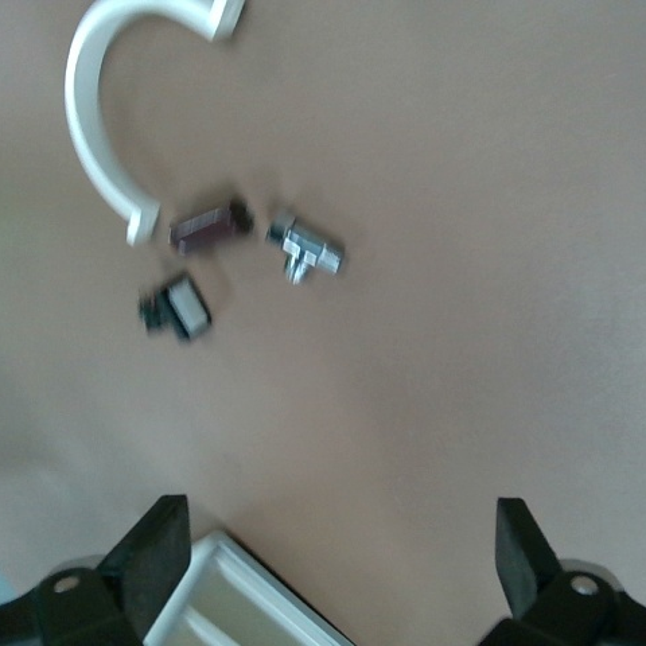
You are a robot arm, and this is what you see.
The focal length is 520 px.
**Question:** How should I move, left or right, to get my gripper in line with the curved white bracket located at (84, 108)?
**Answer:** left

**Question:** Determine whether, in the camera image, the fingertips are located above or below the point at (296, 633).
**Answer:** above

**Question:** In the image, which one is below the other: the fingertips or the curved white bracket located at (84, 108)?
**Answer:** the fingertips

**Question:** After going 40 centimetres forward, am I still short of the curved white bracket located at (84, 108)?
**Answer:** no

